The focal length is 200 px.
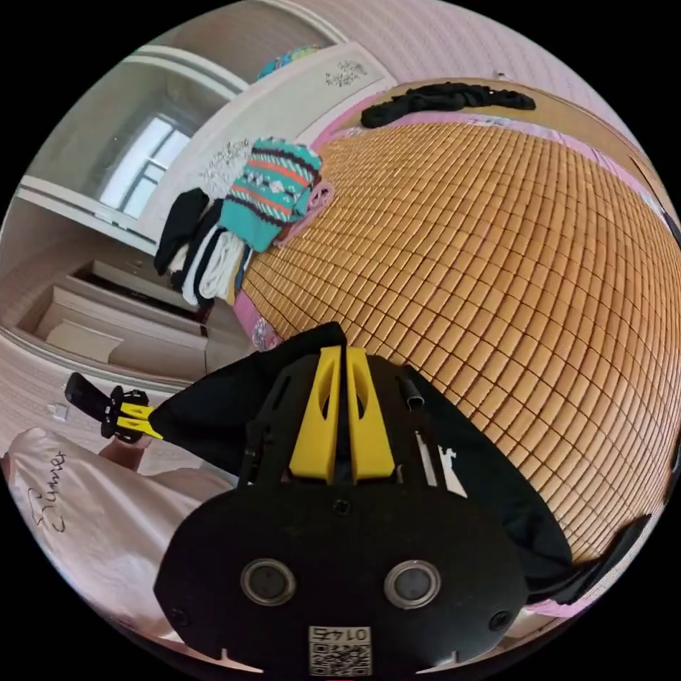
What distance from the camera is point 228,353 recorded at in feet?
5.567

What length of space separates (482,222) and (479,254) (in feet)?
0.194

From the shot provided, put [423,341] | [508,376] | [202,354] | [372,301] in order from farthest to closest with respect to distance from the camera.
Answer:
[202,354] → [372,301] → [423,341] → [508,376]

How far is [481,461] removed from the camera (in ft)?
0.525

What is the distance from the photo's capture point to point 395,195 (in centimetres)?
32.7

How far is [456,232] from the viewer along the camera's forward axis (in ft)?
0.813

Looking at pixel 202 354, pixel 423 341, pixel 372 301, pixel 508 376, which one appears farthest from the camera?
pixel 202 354

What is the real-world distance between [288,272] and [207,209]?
34.3 cm

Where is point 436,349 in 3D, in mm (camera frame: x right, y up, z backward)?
(119, -11, -231)

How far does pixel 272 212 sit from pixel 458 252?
40.3cm

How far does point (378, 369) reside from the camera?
3.79 inches

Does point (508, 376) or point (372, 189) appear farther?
point (372, 189)

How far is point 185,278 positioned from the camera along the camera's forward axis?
0.490 meters

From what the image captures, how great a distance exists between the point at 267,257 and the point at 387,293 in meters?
0.432

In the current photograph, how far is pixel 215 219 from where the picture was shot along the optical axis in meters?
0.456

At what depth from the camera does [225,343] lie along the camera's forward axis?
1.789 m

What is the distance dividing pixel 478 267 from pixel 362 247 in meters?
0.200

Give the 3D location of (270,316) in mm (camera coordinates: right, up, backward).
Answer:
(-162, 57, -449)

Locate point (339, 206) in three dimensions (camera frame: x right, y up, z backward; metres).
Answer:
(-0.004, 0.319, -0.419)

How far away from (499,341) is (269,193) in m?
0.518

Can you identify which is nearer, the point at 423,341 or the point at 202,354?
the point at 423,341

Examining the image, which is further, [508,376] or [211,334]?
[211,334]

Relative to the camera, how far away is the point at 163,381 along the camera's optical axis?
1.052m
